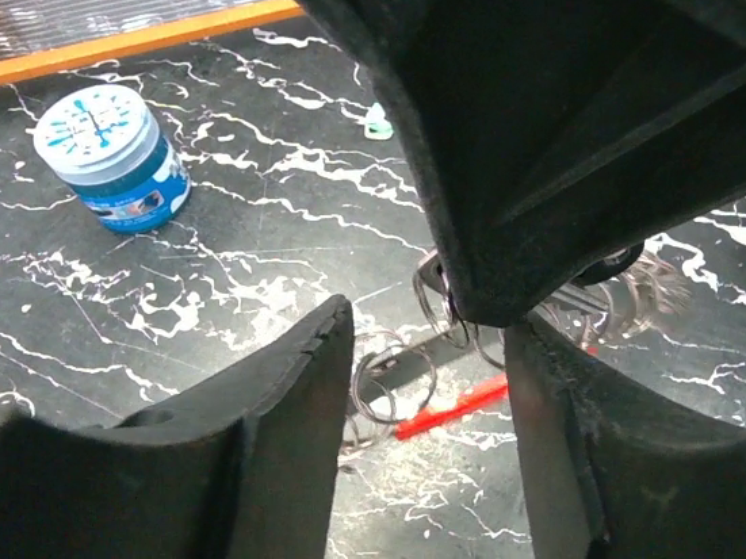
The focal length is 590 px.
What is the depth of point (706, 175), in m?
0.087
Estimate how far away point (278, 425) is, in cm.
8.1
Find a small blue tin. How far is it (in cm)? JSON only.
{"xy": [102, 145], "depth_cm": 32.6}
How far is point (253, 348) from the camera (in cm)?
33.0
